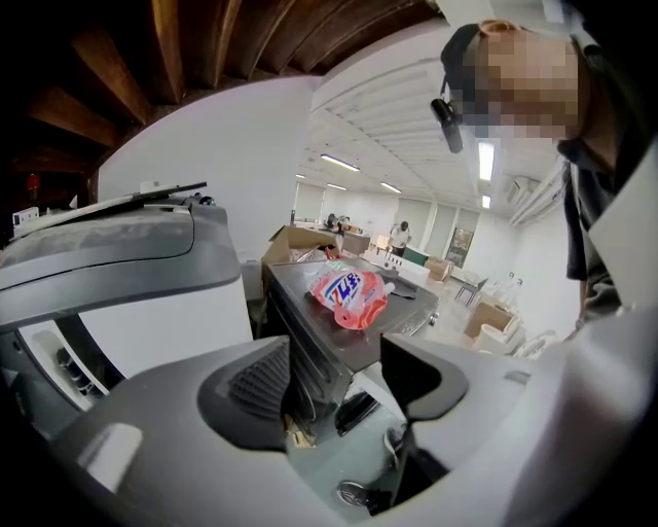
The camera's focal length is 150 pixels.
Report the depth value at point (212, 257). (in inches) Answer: It's 8.2in away.
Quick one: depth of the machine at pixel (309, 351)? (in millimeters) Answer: Around 362mm.
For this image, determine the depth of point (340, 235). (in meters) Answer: About 5.443m.
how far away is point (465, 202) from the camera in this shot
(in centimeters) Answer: 413.7cm or so.
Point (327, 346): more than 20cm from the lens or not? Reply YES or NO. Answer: YES.
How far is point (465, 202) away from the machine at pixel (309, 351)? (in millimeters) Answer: That's roughly 6349mm.
